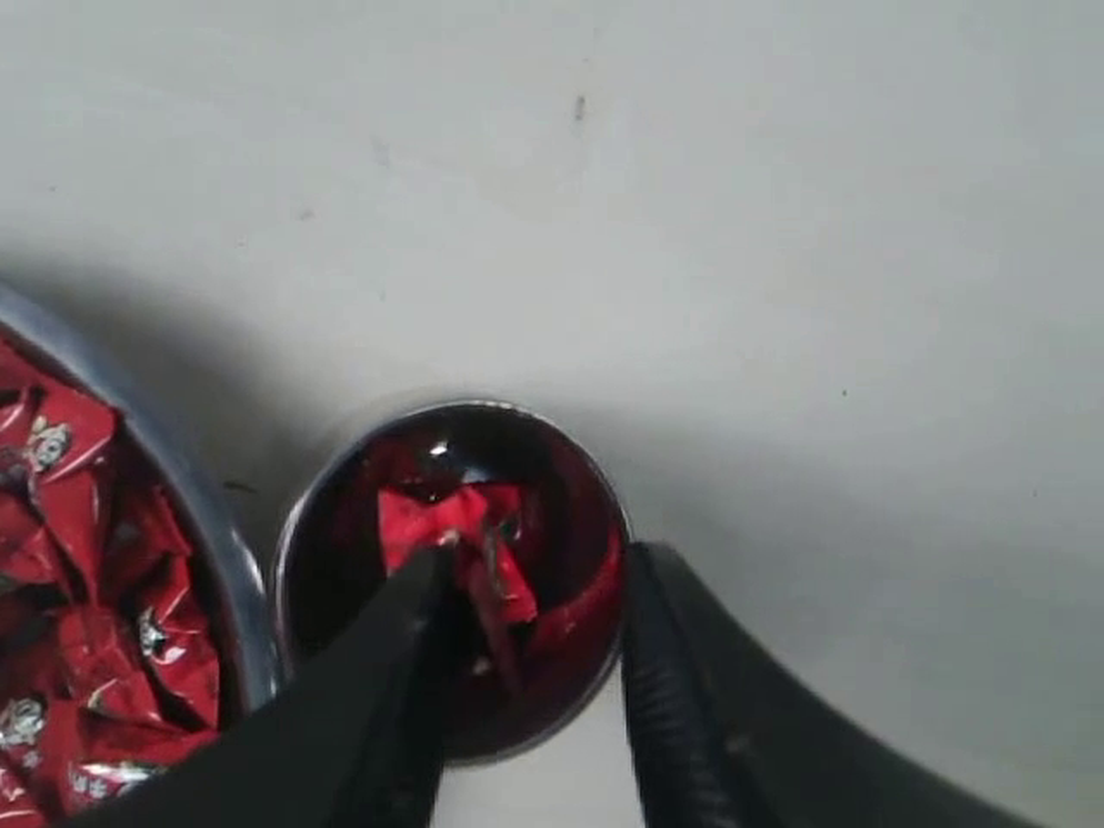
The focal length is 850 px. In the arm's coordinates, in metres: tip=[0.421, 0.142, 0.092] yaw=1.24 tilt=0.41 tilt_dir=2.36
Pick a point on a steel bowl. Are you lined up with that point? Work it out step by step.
Steel bowl: pixel (37, 332)
Spot straight below the gripper: (477, 518)
Error right in the picture ≈ -0.093 m
Error up in the picture ≈ 0.040 m
Picture right, in the arm's axes = (cos(yaw), sin(yaw)) = (cos(1.24), sin(1.24)) = (0.325, 0.946)
Picture up, in the arm's axes = (-sin(yaw), cos(yaw)) = (-0.946, 0.325)
Move = error right × picture right + error up × picture up = -0.093 × (0.325, 0.946) + 0.040 × (-0.946, 0.325) = (-0.068, -0.075) m
Target = tip + move = (0.421, 0.142) + (-0.068, -0.075) = (0.353, 0.067) m
Distance to move = √((-0.068)² + (-0.075)²) = 0.101 m
Lined up (within 0.02 m)? 0.101 ≥ 0.02, so no
